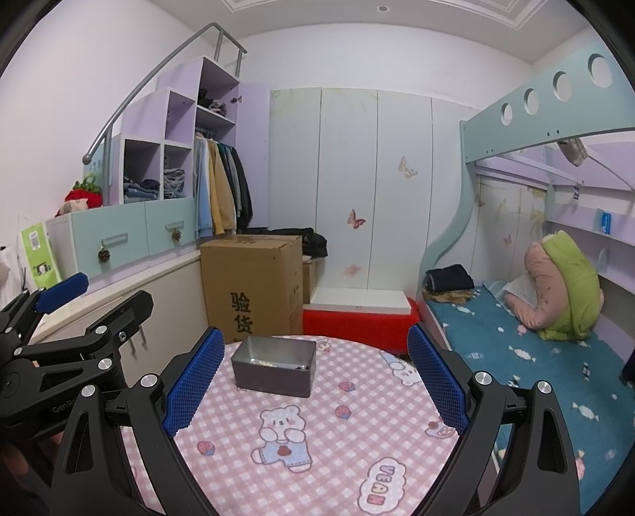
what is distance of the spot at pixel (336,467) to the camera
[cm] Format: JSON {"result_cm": 25.4}
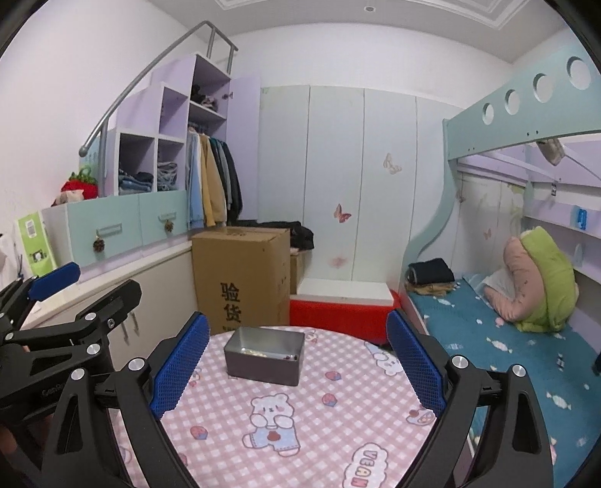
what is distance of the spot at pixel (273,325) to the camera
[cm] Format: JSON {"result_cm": 115.8}
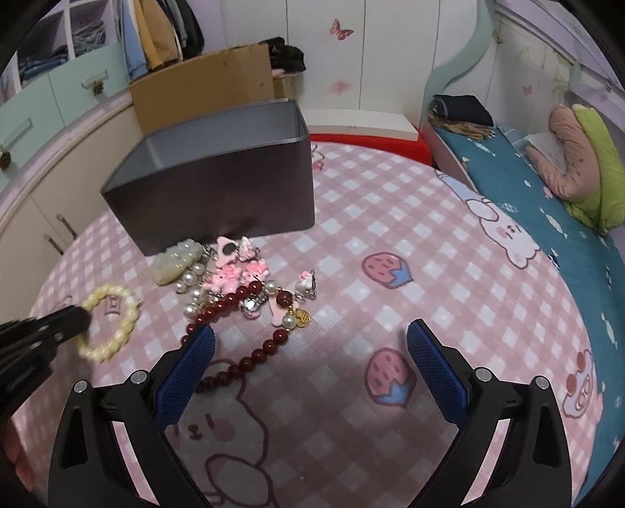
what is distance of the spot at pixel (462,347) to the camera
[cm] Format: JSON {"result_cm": 11.1}
